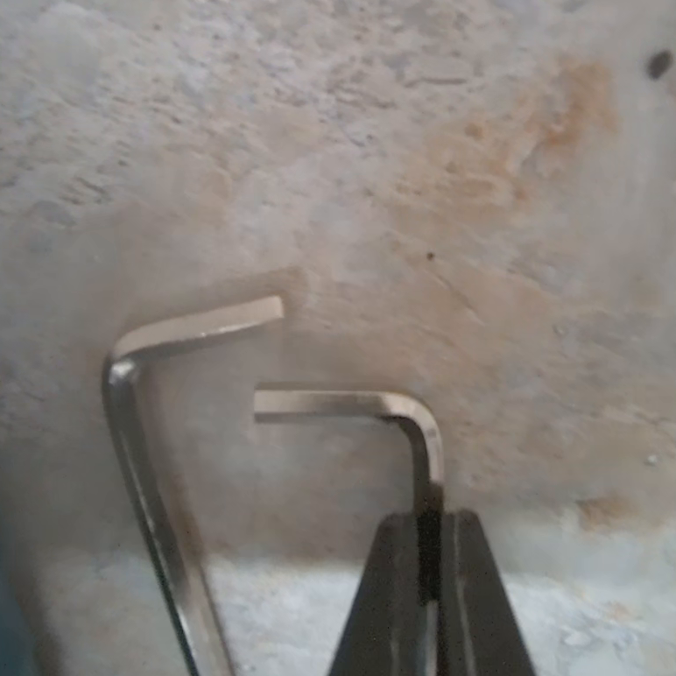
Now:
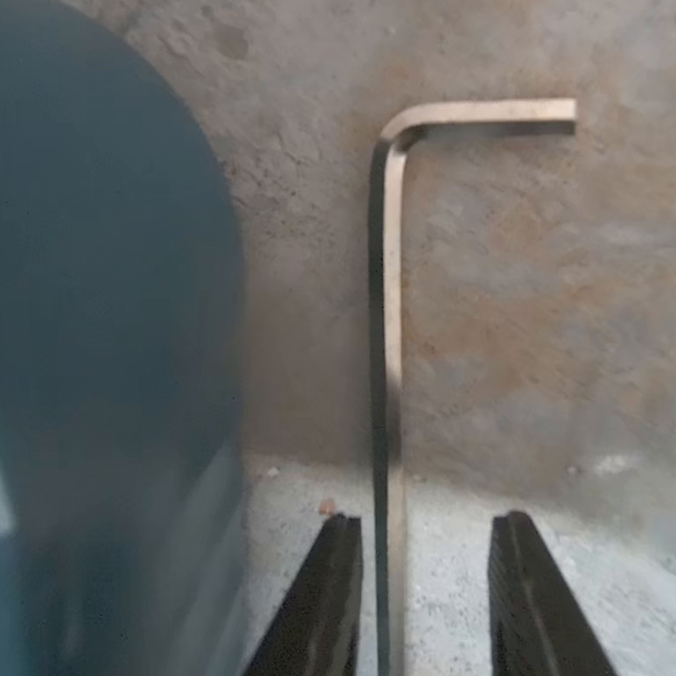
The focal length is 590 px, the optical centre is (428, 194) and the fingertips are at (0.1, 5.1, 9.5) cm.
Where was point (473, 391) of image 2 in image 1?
[275, 573]
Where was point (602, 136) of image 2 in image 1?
[325, 313]
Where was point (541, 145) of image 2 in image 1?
[271, 333]
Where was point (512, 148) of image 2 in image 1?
[246, 340]
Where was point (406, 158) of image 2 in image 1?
[140, 378]
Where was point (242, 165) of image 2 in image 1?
out of view
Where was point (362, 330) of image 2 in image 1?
[145, 546]
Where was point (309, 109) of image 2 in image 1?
[37, 346]
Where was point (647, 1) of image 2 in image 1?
[331, 182]
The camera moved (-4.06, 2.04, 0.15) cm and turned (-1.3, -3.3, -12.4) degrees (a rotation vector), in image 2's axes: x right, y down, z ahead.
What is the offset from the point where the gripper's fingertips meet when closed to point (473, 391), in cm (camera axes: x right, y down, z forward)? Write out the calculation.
In image 1: (275, 573)
Lens distortion: small
Without the rotation = (275, 573) rotated by (1.3, 3.3, 12.4) degrees = (239, 512)
Disparity in x = 239 - 473 = -234 px
Pixels from centre = 239 - 428 = -189 px
Depth = (focal length * move right - pixels from centre * move ahead) / disparity = (590 * (-4.06) - (-189) * 0.15) / (-234) = (-2395.4 - (-28.35)) / (-234) = -2367.05 / (-234) = 10.1 cm
Right of the camera ≈ 0.8 cm
Down from the camera ≈ 3.1 cm
Offset = (right, down, depth) - fingertips = (0.8, 3.1, 10.1) - (0.1, 5.1, 9.5) = (0.7, -2.0, 0.6) cm
Is that point where the fingertips would close? maybe
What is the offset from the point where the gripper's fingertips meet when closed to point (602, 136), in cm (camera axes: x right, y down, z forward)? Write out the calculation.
In image 1: (325, 313)
Lens distortion: small
Without the rotation = (325, 313) rotated by (1.3, 3.3, 12.4) degrees = (338, 277)
Disparity in x = 338 - 602 = -264 px
Pixels from centre = 338 - 428 = -90 px
Depth = (focal length * move right - pixels from centre * move ahead) / disparity = (590 * (-4.06) - (-90) * 0.15) / (-264) = (-2395.4 - (-13.5)) / (-264) = -2381.9 / (-264) = 9.0 cm
Right of the camera = (x - centre x) * depth / focal length = (602 - 428) * 9.0 / 590 = 2.7 cm
Down from the camera = (y - centre y) * depth / focal length = (136 - 194) * 9.0 / 590 = -0.9 cm
Offset = (right, down, depth) - fingertips = (2.7, -0.9, 9.0) - (0.1, 5.1, 9.5) = (2.6, -6.0, -0.5) cm
Is that point where the fingertips would close? no
